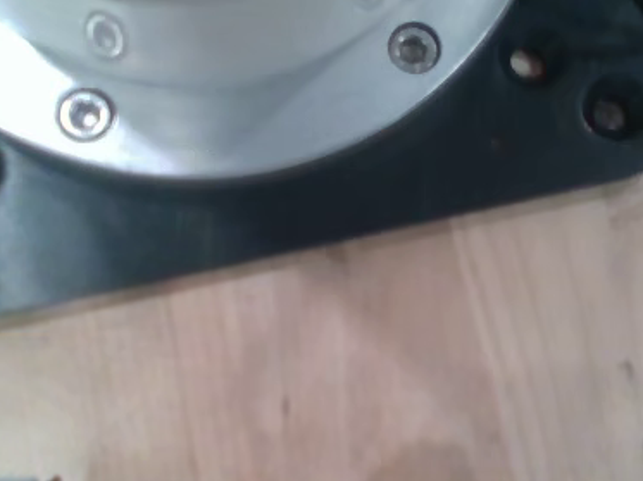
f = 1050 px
Question: Range to the point at column 31, row 102? Tell me briefly.
Answer: Looks like 16.6 cm.

Question: Distance between the point at column 509, row 426 and the point at column 533, row 469 please
Tell me briefly.
Answer: My estimate is 0.8 cm.

Question: If I drew a straight line from the point at column 490, row 269 to the point at column 119, row 478, how long would it be? Tell me briefly.
Answer: Just about 7.3 cm.

Question: Is the point at column 119, row 478 less than 10 cm from the camera?
Answer: no

Question: Give me the depth of the point at column 433, row 49. Tell me briefly.
Answer: That's 16.4 cm.

